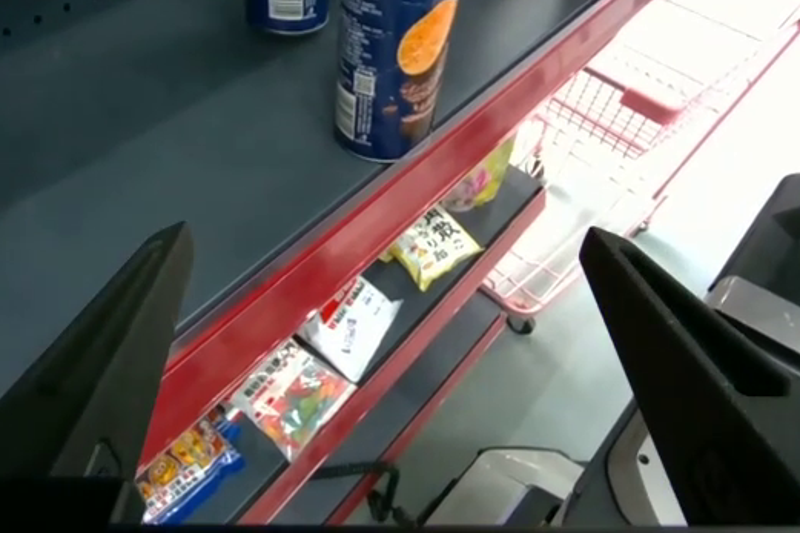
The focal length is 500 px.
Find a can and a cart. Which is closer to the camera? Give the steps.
Can: pixel (395, 11), depth: about 25.1 cm
Cart: pixel (624, 123), depth: about 78.5 cm
Comparison: 25.1 < 78.5
Closer to the camera: can
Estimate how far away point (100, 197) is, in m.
0.305
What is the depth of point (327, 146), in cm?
33.4
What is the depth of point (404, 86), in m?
0.286
